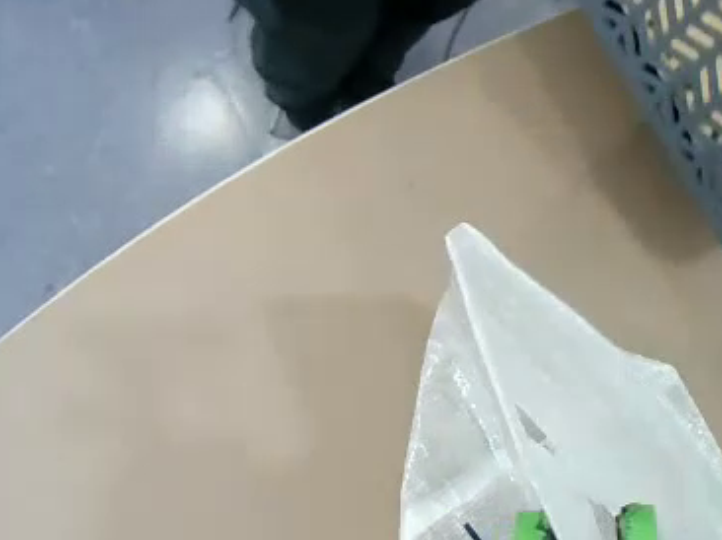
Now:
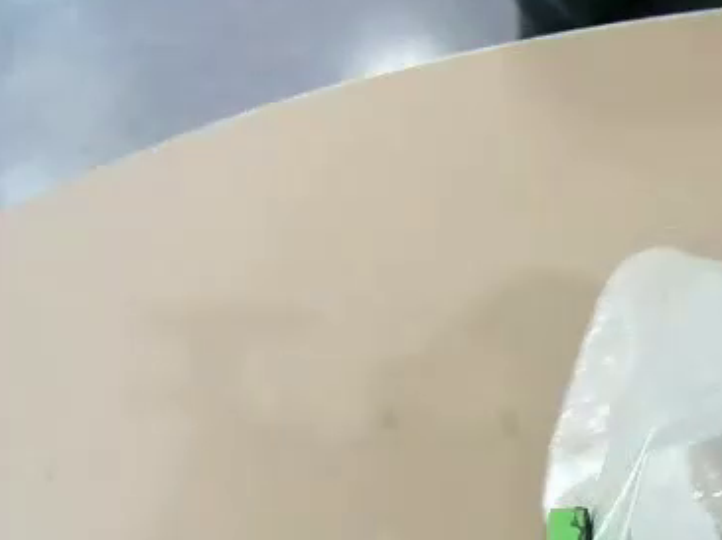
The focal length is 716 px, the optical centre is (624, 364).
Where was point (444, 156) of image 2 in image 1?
[48, 441]
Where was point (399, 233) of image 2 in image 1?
[39, 535]
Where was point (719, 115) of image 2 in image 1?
[315, 280]
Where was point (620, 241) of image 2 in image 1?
[242, 475]
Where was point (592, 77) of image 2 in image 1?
[162, 292]
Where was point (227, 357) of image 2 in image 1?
out of view
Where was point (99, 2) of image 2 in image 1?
out of view
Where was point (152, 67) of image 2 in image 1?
out of view
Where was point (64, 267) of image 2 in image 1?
out of view
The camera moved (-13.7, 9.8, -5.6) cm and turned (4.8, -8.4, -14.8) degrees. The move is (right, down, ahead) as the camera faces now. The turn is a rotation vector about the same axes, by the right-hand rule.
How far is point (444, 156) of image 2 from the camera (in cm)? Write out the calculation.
In image 1: (48, 441)
Lens distortion: too large to triangulate
Depth by eye ~ 34.2 cm
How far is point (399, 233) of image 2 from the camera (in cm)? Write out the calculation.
In image 1: (39, 535)
Lens distortion: too large to triangulate
Depth by eye ~ 33.5 cm
